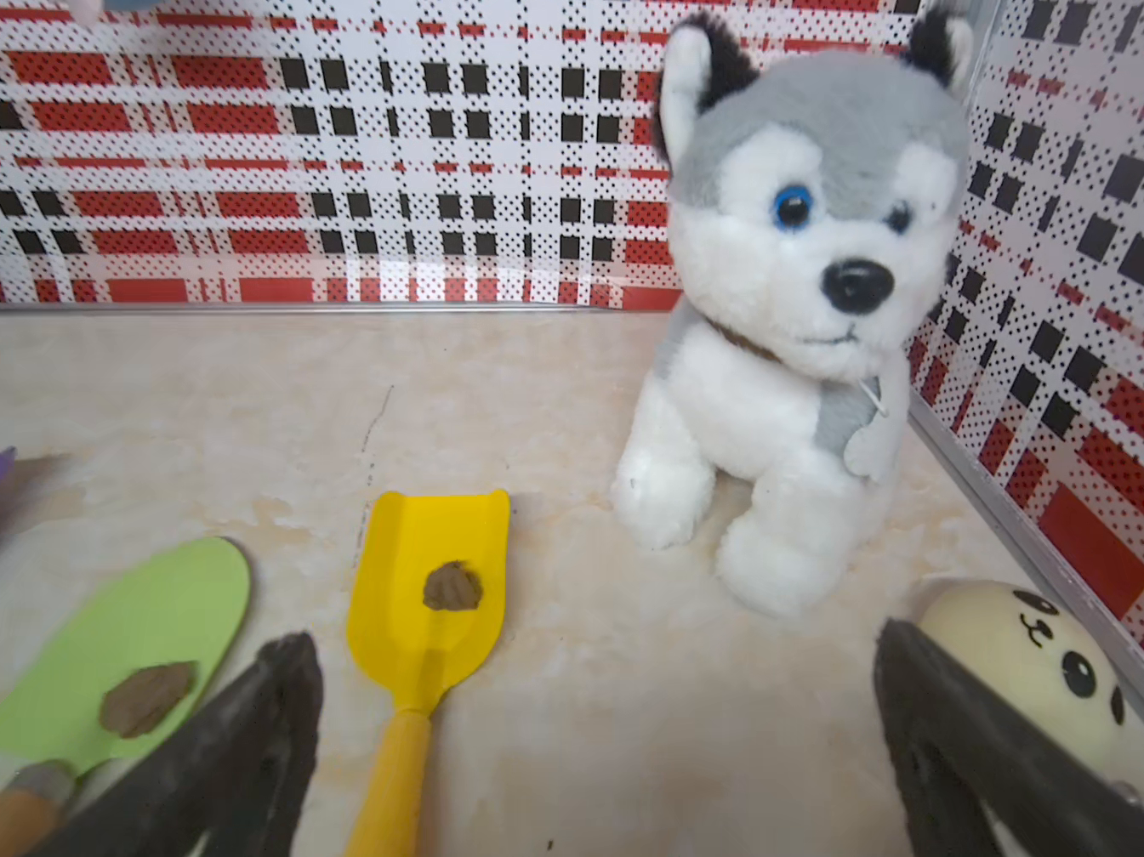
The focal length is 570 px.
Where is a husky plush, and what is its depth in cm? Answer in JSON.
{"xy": [784, 287], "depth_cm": 20.0}
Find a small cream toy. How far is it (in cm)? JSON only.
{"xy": [1024, 660], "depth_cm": 21.6}
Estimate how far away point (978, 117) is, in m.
0.439
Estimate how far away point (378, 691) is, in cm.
23.7
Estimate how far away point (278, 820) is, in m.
0.086
